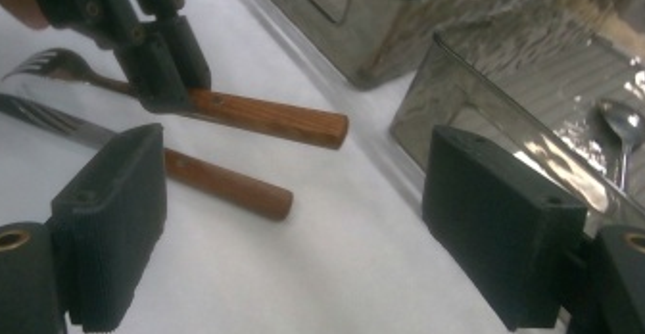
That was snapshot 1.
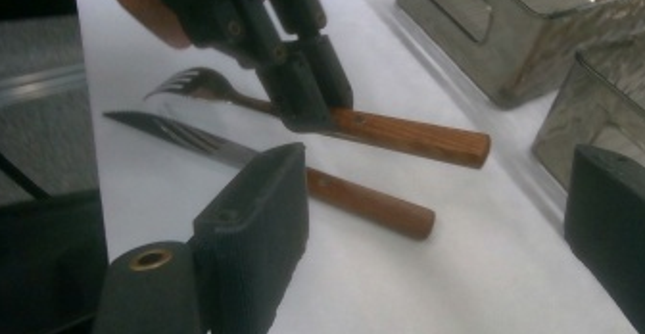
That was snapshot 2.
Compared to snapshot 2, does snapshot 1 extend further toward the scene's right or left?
right

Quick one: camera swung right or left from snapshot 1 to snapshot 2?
left

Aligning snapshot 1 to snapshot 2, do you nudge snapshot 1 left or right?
right

